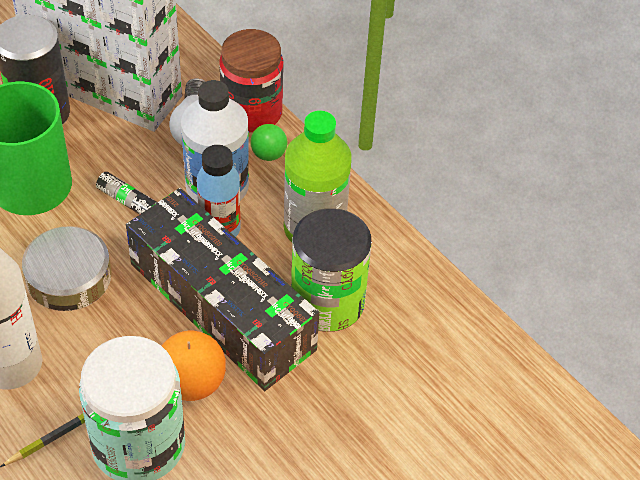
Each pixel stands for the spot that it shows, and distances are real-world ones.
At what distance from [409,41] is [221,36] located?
1.303 ft

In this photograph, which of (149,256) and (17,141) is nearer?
(149,256)

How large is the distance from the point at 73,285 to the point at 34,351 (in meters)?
0.08

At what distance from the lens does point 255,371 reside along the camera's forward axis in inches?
48.56

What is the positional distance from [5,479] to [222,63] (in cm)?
48.8

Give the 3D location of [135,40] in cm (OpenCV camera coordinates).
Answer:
(-18.8, -20.3, 133.4)

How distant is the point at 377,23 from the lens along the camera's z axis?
90.87 inches

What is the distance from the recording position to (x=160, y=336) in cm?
127.9

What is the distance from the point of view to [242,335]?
3.960ft

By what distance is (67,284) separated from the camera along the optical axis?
127.0cm

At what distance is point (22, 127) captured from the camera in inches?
54.14

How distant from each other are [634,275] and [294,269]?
52.24 inches

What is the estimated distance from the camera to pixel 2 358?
3.917ft

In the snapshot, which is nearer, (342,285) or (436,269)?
(342,285)

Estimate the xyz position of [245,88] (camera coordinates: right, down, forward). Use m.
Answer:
(-0.079, -0.160, 1.380)

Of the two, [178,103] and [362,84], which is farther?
[362,84]

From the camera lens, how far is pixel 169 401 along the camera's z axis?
111.2 centimetres

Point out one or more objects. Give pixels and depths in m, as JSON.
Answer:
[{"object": "jar", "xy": [133, 409], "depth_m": 1.087}, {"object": "battery", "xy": [124, 193], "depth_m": 1.360}]
